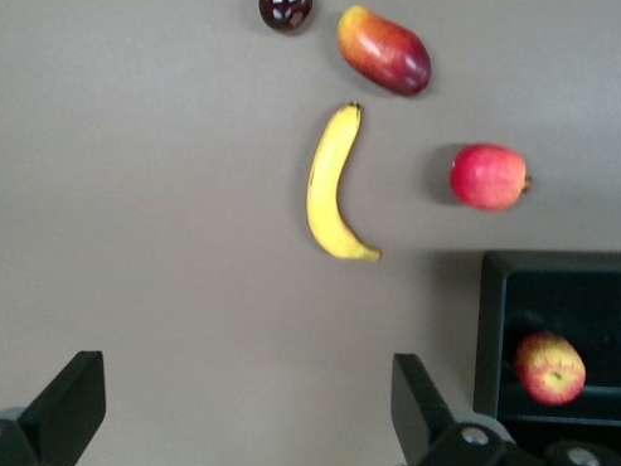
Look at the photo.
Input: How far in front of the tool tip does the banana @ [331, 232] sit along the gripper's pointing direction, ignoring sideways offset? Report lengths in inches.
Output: 16.5 in
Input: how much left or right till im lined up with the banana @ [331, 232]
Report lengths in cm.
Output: right 7.3 cm
